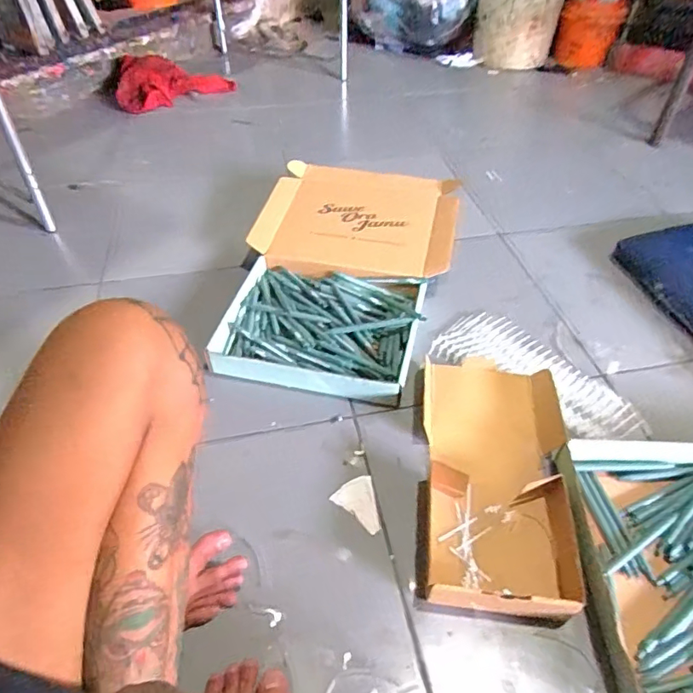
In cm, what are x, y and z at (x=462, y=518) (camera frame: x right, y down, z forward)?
(14.4, 21.3, 62.5)

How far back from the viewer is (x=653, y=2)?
1.466 m

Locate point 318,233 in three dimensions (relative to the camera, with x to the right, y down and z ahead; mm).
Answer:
(-52, -214, 954)

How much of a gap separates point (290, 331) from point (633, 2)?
4.944 feet

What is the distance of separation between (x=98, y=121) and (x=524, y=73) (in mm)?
1323

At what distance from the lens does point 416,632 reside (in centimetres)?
54.5

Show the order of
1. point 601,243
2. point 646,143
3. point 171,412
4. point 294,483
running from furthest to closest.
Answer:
point 646,143, point 601,243, point 294,483, point 171,412

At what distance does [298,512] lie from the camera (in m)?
0.636

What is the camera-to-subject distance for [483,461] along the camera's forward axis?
2.245 feet

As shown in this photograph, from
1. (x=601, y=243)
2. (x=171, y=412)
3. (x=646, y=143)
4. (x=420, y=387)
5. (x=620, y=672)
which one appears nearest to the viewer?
(x=171, y=412)

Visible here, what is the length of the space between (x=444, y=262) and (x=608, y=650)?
0.610 m

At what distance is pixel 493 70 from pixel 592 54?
309 mm

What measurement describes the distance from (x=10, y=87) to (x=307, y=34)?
3.190 feet

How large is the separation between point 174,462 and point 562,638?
1.468 ft

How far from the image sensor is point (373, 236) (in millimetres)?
942

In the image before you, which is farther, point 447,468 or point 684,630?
point 447,468

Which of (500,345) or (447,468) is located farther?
(500,345)

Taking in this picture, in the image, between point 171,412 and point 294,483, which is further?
point 294,483

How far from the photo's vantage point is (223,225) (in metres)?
1.226

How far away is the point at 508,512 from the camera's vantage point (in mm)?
633

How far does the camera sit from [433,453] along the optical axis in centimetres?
69.8

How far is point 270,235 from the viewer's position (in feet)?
3.129

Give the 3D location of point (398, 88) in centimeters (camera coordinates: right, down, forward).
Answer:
(17.9, -89.4, 174.8)
